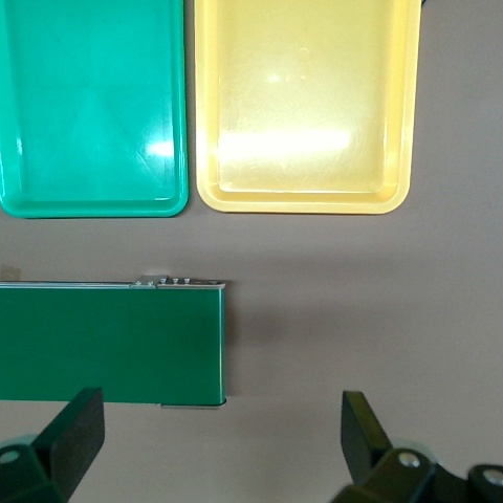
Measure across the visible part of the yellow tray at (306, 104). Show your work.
True size ~ 26.7 cm
Edge pixels: (195, 107), (414, 107)
Apparent size = 414 - 195 = 219 px
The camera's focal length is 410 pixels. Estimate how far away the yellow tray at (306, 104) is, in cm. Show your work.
Depth = focal length * true size / apparent size = 410 * 26.7 / 219 = 50.0 cm
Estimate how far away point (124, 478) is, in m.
0.605
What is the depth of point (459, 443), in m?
0.576
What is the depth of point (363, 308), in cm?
55.1
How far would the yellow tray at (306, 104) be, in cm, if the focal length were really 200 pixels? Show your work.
Depth = focal length * true size / apparent size = 200 * 26.7 / 219 = 24.4 cm
